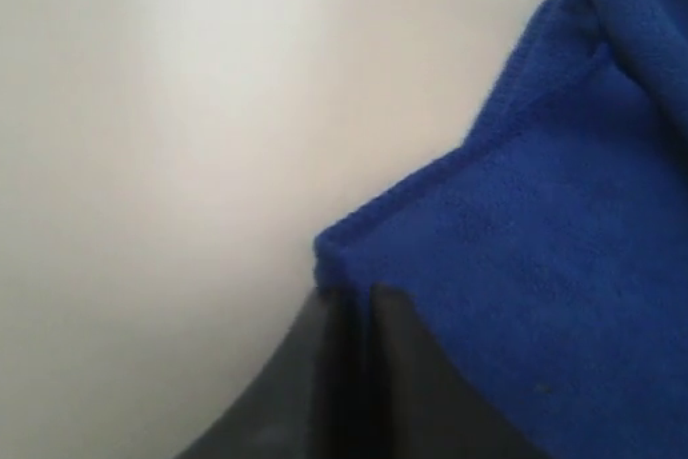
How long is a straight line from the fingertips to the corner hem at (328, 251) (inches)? 1.5in
